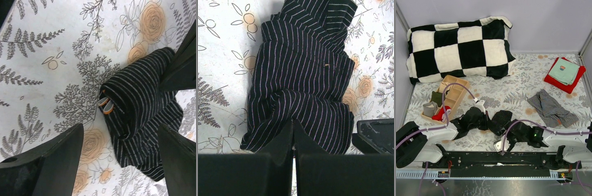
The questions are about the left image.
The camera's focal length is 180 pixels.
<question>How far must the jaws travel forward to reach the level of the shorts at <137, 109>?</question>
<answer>Measured along the approach axis, the fingertips are short of the shorts at <137, 109> by 0.6 in.</answer>
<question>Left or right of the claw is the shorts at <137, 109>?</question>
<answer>To grasp the shorts at <137, 109>, the jaws have to slide right.</answer>
